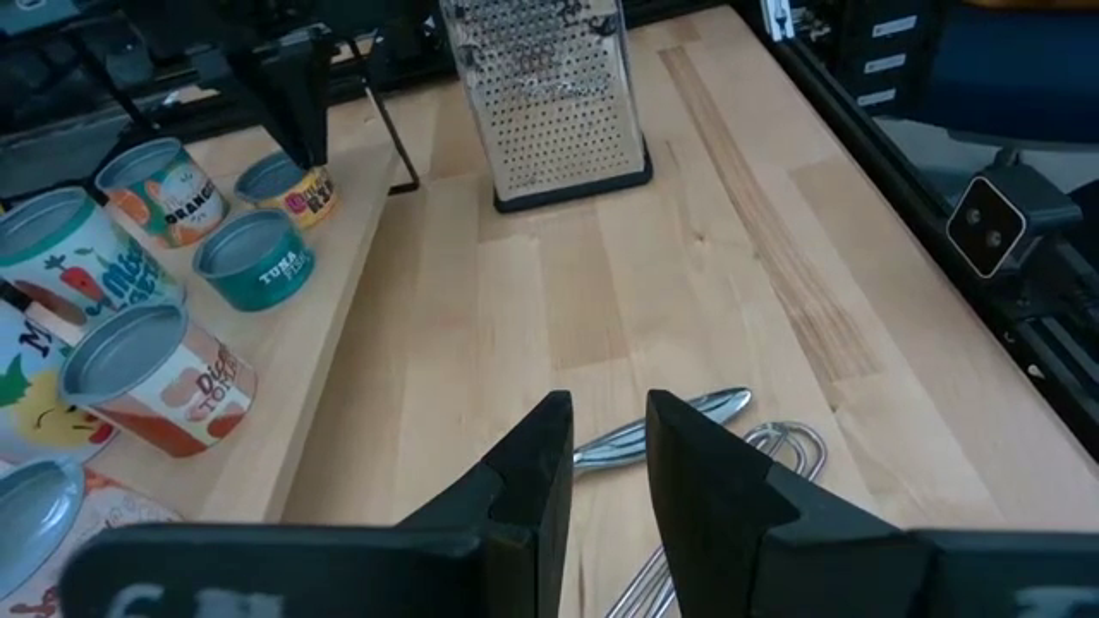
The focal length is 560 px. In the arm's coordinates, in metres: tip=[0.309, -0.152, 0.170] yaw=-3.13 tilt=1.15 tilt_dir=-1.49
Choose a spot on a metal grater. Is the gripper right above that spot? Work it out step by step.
Metal grater: at (540, 48)
Spot straight below the gripper: below the picture
Offset right in the picture: about -0.025 m
Offset up in the picture: about 0.312 m
Picture right, in the arm's axes = (cos(yaw), sin(yaw)) = (cos(-3.13), sin(-3.13)) = (-1.000, -0.012)
Picture up, in the arm's axes = (-sin(yaw), cos(yaw)) = (0.012, -1.000)
Move = offset right * picture right + offset up * picture up = -0.025 * (-1.000, -0.012) + 0.312 * (0.012, -1.000) = (0.029, -0.312) m
New position = tip + move = (0.309, -0.152) + (0.029, -0.312) = (0.338, -0.464) m
Distance to move = sqrt(0.029^2 + (-0.312)^2) = 0.313 m
Lined up (within 0.02 m)? 0.313 >= 0.02, so no
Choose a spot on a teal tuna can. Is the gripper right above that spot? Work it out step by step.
Teal tuna can: at (253, 258)
Spot straight below the gripper: below the picture
Offset right in the picture: about -0.222 m
Offset up in the picture: about 0.213 m
Picture right, in the arm's axes = (cos(yaw), sin(yaw)) = (cos(-3.13), sin(-3.13)) = (-1.000, -0.012)
Picture up, in the arm's axes = (-sin(yaw), cos(yaw)) = (0.012, -1.000)
Move = offset right * picture right + offset up * picture up = -0.222 * (-1.000, -0.012) + 0.213 * (0.012, -1.000) = (0.225, -0.210) m
New position = tip + move = (0.309, -0.152) + (0.225, -0.210) = (0.534, -0.362) m
Distance to move = sqrt(0.225^2 + (-0.210)^2) = 0.308 m
Lined up (within 0.02 m)? 0.308 >= 0.02, so no
